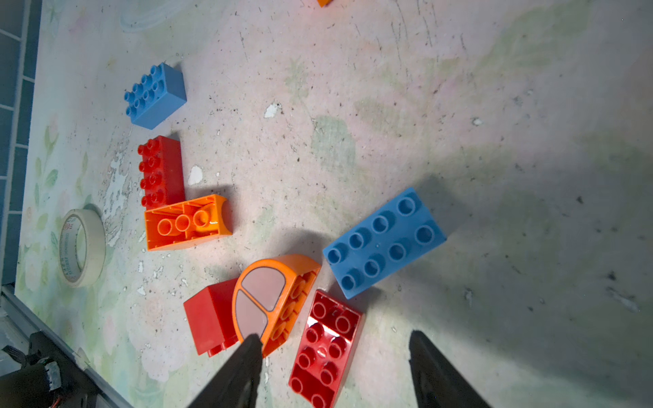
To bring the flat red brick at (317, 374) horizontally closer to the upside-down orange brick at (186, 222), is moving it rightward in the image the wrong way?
Yes
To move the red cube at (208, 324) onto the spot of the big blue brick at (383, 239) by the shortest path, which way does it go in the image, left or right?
Right
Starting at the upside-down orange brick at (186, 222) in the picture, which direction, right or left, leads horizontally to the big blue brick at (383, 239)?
Right
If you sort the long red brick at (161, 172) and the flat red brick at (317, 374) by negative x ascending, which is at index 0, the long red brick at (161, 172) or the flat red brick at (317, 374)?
The flat red brick
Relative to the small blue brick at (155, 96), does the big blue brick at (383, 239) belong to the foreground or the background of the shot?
The foreground
